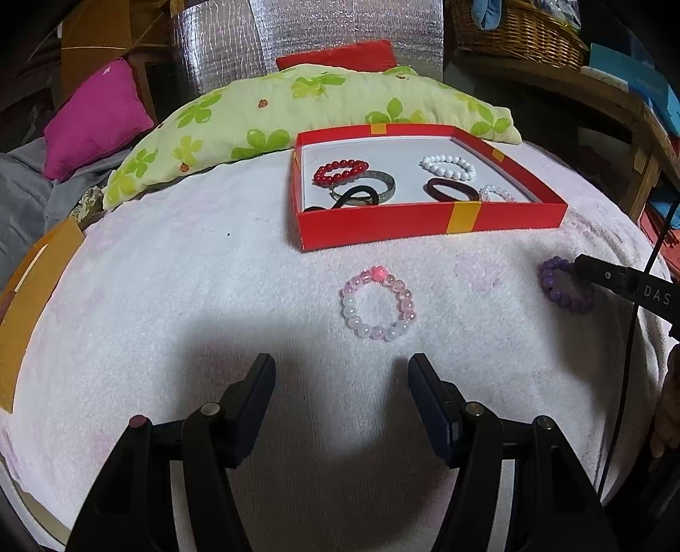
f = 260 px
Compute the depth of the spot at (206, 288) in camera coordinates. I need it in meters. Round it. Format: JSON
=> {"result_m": 0.18}
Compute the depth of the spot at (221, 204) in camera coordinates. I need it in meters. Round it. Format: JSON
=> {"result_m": 0.26}
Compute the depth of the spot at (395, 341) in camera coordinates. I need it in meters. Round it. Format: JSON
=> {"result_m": 0.14}
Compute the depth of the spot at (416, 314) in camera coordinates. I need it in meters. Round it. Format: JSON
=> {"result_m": 0.15}
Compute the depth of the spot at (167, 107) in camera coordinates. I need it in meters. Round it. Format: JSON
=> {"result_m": 0.63}
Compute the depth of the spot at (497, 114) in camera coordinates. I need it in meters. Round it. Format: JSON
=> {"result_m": 0.38}
